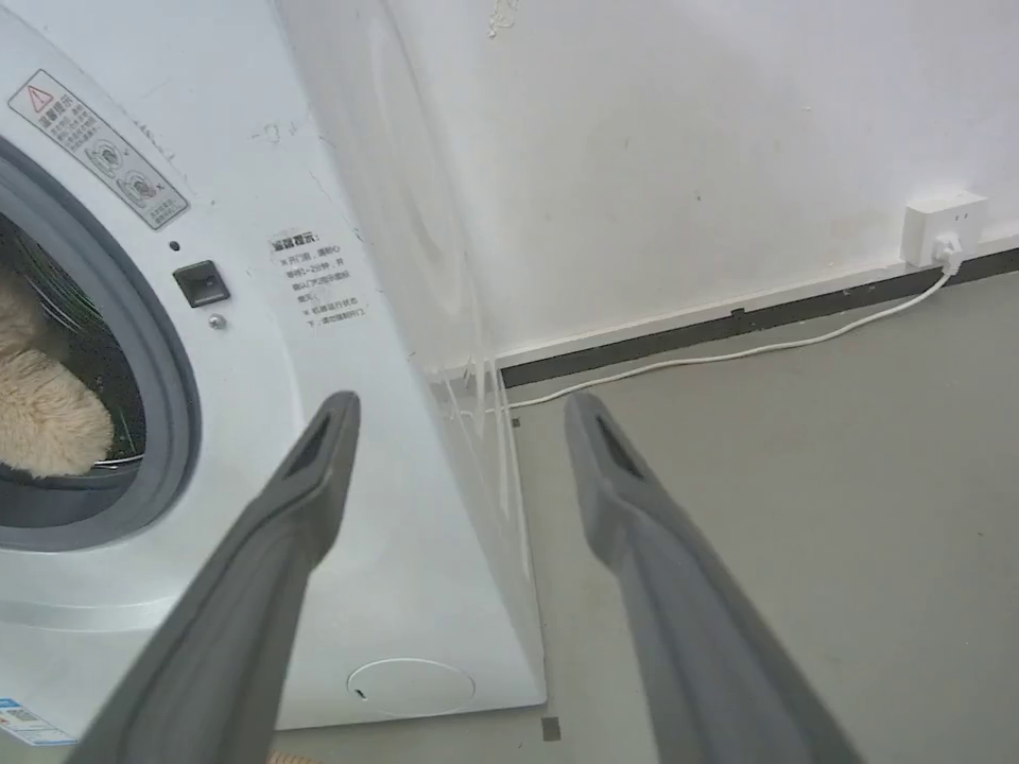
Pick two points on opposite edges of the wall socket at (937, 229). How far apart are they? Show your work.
Actual size: about 10.6 cm
Edge pixels: (903, 229), (981, 229)
Size in pixels = 981 - 903 = 78 px
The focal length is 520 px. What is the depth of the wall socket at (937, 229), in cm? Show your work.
Depth = focal length * actual size / size in pixels = 520 * 10.6 / 78 = 70.7 cm
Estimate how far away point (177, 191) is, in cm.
24.5
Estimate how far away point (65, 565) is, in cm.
41.3
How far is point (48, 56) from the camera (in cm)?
21.4
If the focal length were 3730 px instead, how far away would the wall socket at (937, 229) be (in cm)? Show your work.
Depth = focal length * actual size / size in pixels = 3730 * 10.6 / 78 = 506.9 cm
